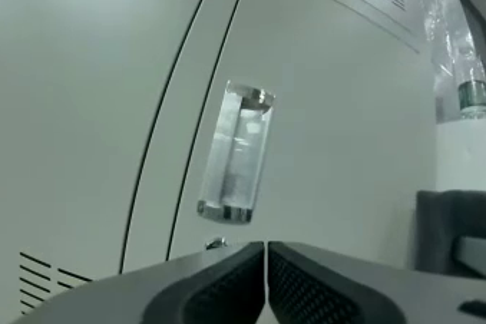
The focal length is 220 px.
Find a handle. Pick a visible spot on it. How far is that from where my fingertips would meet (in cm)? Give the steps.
Where the fingertips would meet: at (275, 232), depth ≈ 11.0 cm
Handle: at (241, 128), depth ≈ 16.9 cm
Ahead = object depth - fingertip depth = 16.9 - 11.0 = 5.9 cm
Right of the fingertips ≈ -2.3 cm
Down from the fingertips ≈ -5.7 cm
Straight-line distance = √(ahead² + right² + down²) = √(5.9² + (-2.3)² + (-5.7)²) = 8.5 cm
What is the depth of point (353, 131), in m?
0.203
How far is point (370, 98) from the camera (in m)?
0.218
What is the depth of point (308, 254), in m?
0.088
